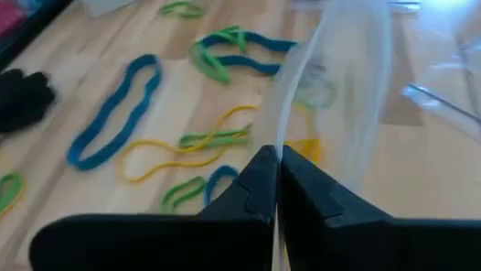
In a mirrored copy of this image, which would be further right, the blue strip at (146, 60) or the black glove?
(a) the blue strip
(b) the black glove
(b)

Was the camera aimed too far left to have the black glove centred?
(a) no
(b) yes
(a)

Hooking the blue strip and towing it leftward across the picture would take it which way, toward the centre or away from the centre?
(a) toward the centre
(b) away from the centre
(b)

